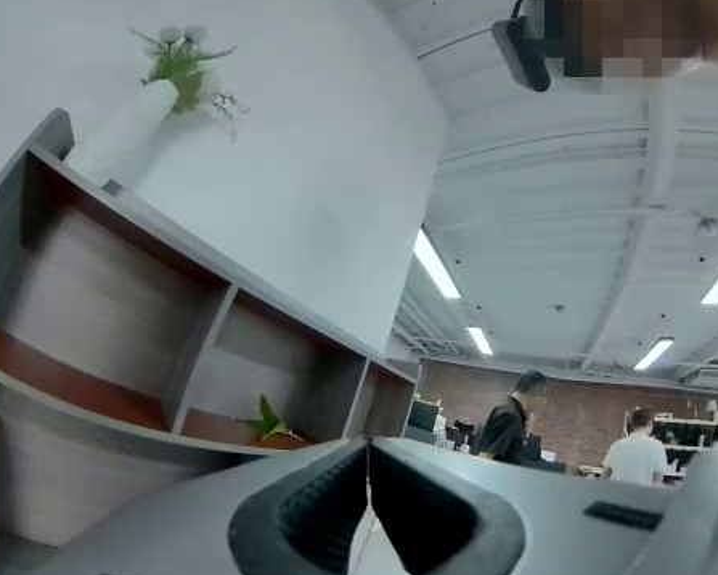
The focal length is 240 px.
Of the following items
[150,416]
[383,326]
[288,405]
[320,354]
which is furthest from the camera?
[383,326]

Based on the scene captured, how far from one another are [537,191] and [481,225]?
0.602m

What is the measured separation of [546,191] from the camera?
1493 millimetres

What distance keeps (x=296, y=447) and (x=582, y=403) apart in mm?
5265

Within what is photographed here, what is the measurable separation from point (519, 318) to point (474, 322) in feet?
2.529

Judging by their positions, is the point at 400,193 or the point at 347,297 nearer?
the point at 347,297

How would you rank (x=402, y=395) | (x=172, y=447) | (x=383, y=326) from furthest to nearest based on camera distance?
(x=383, y=326), (x=402, y=395), (x=172, y=447)

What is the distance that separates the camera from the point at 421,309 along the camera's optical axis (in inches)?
156.43

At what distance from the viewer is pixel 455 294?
2435 mm

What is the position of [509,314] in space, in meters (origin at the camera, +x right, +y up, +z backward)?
(2.168, -0.341, -3.095)

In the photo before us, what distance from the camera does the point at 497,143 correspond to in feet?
4.572

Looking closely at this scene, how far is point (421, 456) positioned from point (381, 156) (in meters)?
0.868

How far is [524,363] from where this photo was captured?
407.0 cm

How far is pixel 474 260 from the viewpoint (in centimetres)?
252.2

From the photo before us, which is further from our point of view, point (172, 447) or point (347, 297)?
point (347, 297)

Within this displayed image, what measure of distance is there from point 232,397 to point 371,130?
85.2cm

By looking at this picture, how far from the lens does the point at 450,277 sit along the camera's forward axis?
87.51 inches

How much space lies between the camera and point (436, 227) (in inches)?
91.30

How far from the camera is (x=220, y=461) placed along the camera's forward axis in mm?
350

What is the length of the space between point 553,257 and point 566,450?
11.926 feet

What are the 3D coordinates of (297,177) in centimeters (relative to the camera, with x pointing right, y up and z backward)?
(-13.9, 25.4, -53.0)

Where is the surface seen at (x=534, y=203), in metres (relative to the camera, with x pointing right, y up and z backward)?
(1.372, 0.704, -1.631)
